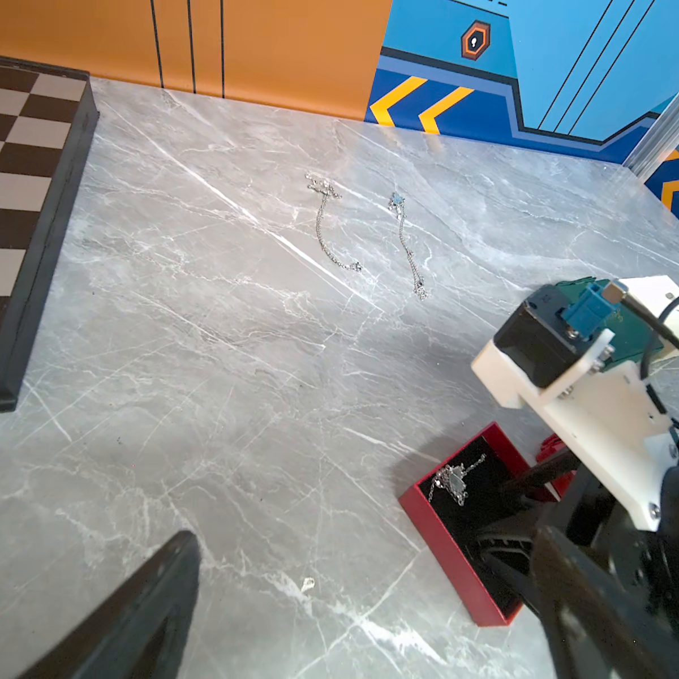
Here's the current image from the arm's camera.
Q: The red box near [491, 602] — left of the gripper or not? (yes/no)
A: No.
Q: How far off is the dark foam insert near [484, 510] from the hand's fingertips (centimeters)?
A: roughly 17.9 cm
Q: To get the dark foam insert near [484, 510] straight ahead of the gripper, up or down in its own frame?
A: Move down.
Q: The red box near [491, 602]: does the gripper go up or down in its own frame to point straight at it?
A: Shift down.
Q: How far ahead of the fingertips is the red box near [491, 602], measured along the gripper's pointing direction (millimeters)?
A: Roughly 63 mm ahead of the tips.
